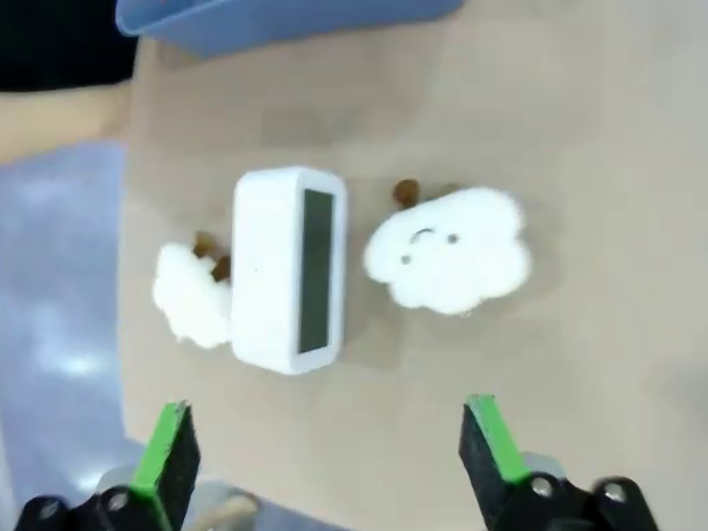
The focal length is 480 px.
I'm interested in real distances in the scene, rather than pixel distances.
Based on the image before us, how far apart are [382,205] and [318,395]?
15.3 centimetres

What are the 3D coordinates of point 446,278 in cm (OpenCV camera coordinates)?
(5.3, 0.7, 27.2)

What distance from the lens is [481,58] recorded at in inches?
12.06

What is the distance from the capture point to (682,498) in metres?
0.245

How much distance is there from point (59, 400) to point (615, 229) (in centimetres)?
235.2

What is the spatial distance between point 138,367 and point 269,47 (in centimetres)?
34.1

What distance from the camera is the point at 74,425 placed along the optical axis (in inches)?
73.43

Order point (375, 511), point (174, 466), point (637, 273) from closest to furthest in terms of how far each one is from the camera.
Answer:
1. point (174, 466)
2. point (637, 273)
3. point (375, 511)

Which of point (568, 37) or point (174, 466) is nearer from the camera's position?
point (174, 466)

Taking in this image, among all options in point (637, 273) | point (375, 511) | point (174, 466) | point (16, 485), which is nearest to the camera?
point (174, 466)

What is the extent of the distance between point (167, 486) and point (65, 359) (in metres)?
2.183

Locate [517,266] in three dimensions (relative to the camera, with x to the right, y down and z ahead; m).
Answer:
(0.094, 0.000, 0.266)

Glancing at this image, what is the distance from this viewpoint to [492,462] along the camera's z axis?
0.104 meters

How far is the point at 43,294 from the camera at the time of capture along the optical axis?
6.318 feet

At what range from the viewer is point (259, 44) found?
37.8 cm

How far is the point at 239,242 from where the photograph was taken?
309mm

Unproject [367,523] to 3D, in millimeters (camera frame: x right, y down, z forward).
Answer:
(13, 207, 348)

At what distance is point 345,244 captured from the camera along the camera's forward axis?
35.2cm

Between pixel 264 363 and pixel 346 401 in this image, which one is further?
pixel 346 401

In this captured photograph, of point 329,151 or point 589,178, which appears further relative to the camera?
point 329,151

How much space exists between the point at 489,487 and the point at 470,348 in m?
0.212

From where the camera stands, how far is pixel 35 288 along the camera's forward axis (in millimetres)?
1955

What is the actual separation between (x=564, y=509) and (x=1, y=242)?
2.828 metres
